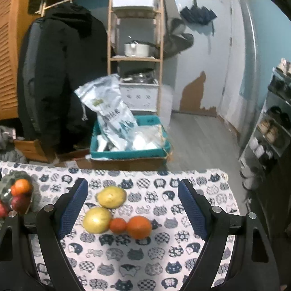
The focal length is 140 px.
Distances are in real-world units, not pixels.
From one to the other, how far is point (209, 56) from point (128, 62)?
1.047 m

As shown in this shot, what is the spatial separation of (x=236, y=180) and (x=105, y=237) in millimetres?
1046

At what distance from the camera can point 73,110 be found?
24.62 inches

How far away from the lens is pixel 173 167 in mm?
1022

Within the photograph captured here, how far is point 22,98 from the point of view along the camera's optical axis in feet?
1.560

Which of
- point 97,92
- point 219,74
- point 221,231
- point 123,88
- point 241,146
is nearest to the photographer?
point 221,231

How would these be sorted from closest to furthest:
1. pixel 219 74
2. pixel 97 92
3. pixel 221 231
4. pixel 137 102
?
1. pixel 221 231
2. pixel 97 92
3. pixel 137 102
4. pixel 219 74

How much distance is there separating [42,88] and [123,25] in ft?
2.397

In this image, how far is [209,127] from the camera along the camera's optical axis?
149.7 centimetres

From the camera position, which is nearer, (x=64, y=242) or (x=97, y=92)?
(x=64, y=242)

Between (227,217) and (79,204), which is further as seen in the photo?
(79,204)

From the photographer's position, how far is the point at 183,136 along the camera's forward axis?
4.361 feet

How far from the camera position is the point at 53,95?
48.5 centimetres

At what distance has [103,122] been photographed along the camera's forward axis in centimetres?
59.2

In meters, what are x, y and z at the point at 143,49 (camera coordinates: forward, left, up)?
(0.643, 0.001, 0.538)

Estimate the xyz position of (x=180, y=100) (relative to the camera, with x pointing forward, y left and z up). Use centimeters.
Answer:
(161.2, -43.7, 55.0)

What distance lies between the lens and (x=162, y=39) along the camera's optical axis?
1.900 ft

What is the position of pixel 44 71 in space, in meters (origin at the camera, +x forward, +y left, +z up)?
(0.426, 0.434, 0.328)

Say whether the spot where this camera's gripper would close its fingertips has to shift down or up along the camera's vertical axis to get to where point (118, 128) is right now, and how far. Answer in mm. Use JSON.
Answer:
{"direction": "up", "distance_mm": 111}

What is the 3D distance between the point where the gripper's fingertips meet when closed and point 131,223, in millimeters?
227

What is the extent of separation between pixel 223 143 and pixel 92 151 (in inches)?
50.43

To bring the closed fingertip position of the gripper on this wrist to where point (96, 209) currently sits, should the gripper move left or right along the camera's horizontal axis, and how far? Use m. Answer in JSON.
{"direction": "left", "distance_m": 0.105}

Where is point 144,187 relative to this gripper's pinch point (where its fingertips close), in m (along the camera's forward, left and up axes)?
(0.286, -0.010, -0.094)

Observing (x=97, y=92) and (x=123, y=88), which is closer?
(x=97, y=92)

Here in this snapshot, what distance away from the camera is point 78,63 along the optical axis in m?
0.496

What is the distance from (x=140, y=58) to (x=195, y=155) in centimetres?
87.0

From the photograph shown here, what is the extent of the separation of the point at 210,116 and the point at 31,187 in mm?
1976
